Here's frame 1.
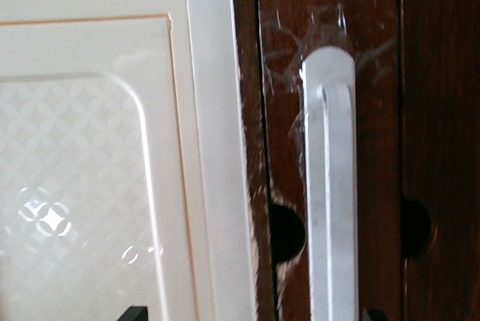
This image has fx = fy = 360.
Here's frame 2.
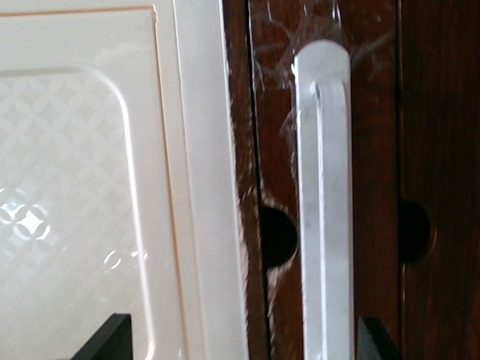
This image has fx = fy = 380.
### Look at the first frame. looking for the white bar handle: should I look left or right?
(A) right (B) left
A

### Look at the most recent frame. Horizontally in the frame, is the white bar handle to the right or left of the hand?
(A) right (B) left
A

